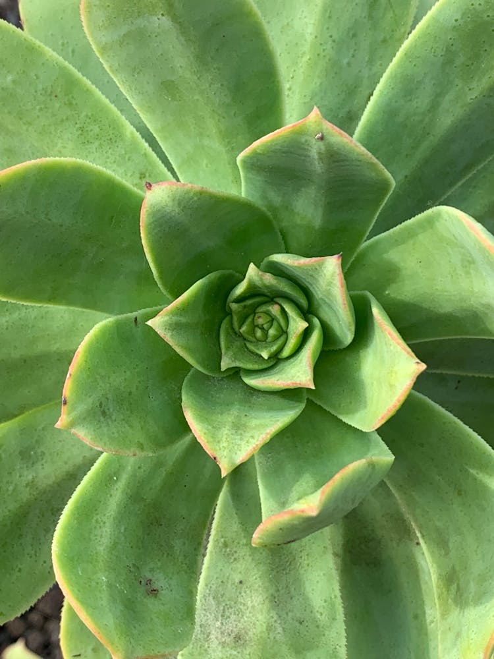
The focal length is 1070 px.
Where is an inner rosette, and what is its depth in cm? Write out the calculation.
Pixel: (263, 322)
Edges: (239, 367), (284, 279)
Span in the image = sqrt((284 - 239)**2 + (367 - 279)**2) = 99 px
Actual span ~ 3.8 cm
Distance from the camera = focal length * actual span / span in the image = 1070 * 3.8 / 99 = 41.1 cm
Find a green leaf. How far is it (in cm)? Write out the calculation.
Pixel: (316, 186)
Edges: (257, 141), (369, 228)
Span in the image = sqrt((369 - 257)**2 + (228 - 141)**2) = 142 px
Actual span ~ 5.1 cm
Distance from the camera = focal length * actual span / span in the image = 1070 * 5.1 / 142 = 38.4 cm
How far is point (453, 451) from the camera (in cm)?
41.3
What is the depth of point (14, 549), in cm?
45.6
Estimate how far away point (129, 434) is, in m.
0.387
